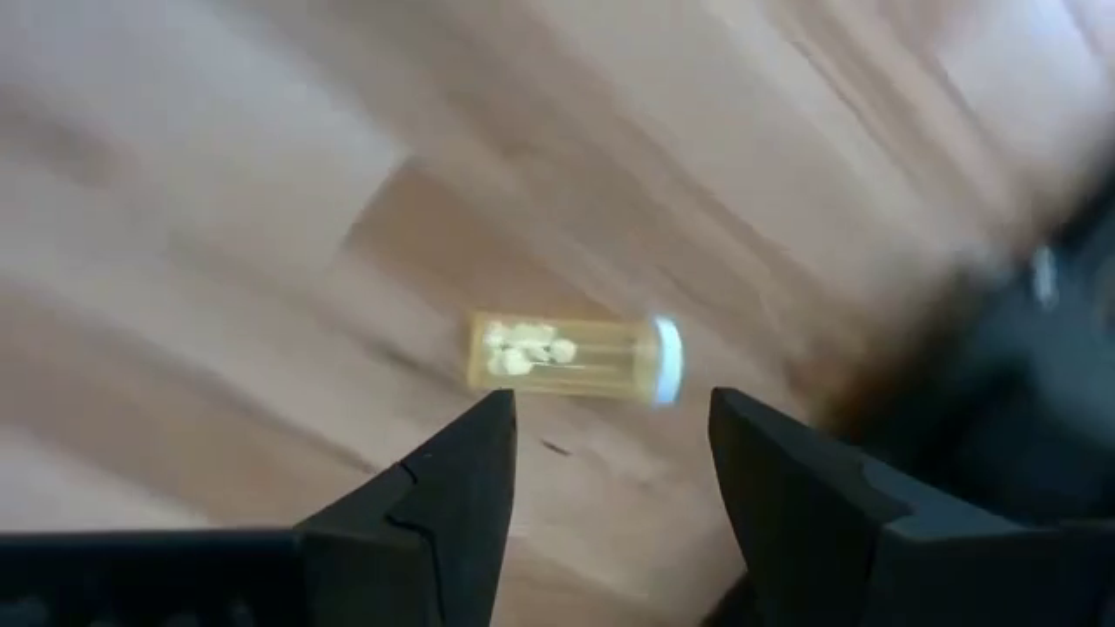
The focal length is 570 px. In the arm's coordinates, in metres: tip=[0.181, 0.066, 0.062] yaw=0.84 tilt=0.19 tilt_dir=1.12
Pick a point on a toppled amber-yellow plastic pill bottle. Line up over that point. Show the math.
Toppled amber-yellow plastic pill bottle: pixel (575, 356)
Where the gripper would land: (557, 298)
Gap right in the image ~ 0.007 m
Gap up in the image ~ -0.021 m
Image right, in the arm's axes = (cos(yaw), sin(yaw)) = (cos(0.84), sin(0.84)) = (0.667, 0.745)
Image up, in the arm's axes = (-sin(yaw), cos(yaw)) = (-0.745, 0.667)
Move = gap right * image right + gap up * image up = 0.007 * (0.667, 0.745) + (-0.021) * (-0.745, 0.667) = (0.020, -0.009) m
New position = tip + move = (0.181, 0.066) + (0.020, -0.009) = (0.201, 0.057) m
Distance to move = sqrt(0.020**2 + (-0.009)**2) = 0.022 m
Already lined up (within 0.02 m)? 0.022 >= 0.02, so no
